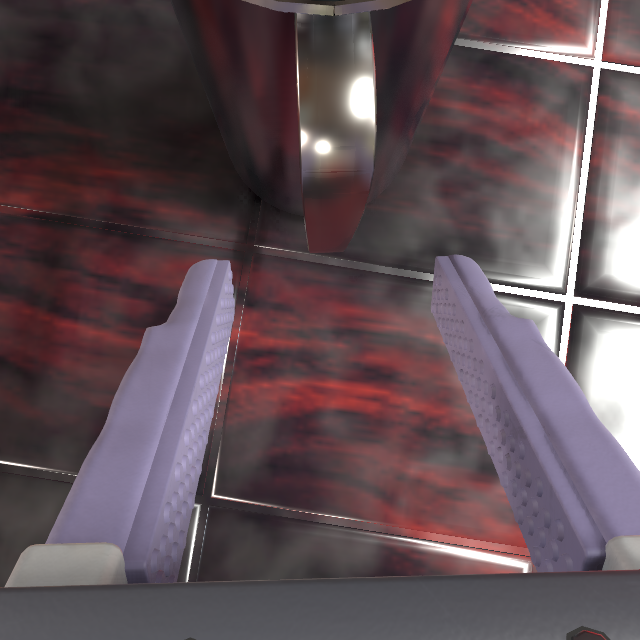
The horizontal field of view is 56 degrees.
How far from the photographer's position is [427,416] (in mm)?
304

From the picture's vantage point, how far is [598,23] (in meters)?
0.33

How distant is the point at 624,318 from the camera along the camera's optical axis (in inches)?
12.22

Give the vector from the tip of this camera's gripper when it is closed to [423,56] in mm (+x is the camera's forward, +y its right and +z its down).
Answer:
(3, 26, -66)

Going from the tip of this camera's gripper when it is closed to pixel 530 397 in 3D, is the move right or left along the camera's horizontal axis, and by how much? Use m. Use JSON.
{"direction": "right", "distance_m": 0.033}

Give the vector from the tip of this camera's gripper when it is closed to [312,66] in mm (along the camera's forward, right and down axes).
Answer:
(-41, -5, -44)

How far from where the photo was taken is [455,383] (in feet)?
1.00

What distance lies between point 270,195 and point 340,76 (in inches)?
6.54

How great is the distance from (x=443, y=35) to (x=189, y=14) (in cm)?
7.1

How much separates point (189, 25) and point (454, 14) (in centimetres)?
7.4

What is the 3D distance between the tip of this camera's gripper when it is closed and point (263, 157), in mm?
94

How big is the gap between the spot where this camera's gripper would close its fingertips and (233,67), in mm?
70

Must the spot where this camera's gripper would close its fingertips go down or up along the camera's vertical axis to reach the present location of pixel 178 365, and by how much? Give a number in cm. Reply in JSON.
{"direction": "down", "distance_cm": 1.9}

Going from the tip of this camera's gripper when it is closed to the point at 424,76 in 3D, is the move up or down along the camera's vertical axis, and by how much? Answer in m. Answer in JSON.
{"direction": "up", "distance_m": 0.067}

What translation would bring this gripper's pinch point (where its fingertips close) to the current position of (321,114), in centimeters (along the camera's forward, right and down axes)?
(-4.0, -0.3, -3.4)

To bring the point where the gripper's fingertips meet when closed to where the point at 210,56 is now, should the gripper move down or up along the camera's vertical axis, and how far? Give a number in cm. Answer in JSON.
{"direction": "up", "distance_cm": 6.8}

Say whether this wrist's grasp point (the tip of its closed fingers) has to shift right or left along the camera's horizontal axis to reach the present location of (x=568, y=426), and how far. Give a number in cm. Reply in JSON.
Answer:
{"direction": "right", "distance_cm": 3.7}

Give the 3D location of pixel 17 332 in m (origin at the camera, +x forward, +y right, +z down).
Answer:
(0.306, -0.155, 0.006)

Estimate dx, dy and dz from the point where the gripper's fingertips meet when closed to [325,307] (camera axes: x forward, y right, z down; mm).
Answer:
(141, -1, 3)

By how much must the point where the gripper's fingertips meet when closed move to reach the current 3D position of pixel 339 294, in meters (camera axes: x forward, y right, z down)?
(0.141, 0.006, -0.003)
